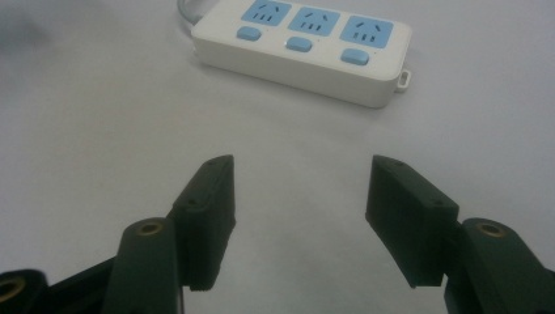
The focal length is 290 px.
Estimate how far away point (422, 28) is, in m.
0.263
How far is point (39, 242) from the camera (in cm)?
17.0
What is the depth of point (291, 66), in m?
0.209
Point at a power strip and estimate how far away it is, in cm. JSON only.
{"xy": [326, 51], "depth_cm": 20.5}
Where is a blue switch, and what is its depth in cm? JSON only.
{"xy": [249, 33], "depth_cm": 21.9}
